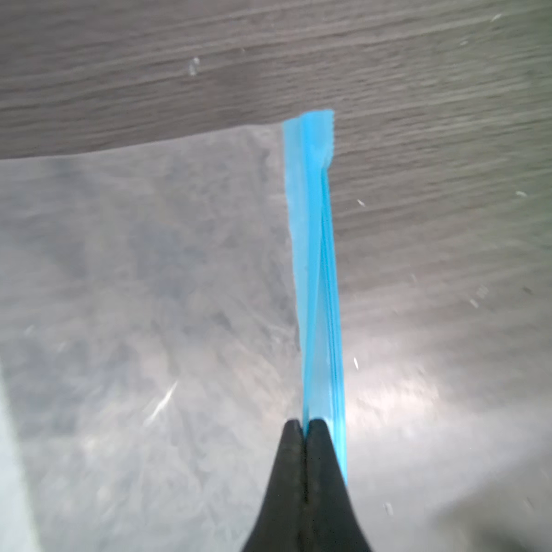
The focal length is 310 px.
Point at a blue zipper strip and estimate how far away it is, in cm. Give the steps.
Position in the image: (317, 330)
Opposite edges: (296, 296), (337, 294)
Span in pixels = √((337 - 296)² + (296 - 294)²) = 41 px
True span ≈ 1.6 cm
Distance = focal length × true span / span in pixels = 310 × 1.6 / 41 = 12.1 cm
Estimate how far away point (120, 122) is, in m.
0.10
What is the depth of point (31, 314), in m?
0.11
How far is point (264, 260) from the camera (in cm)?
11.6
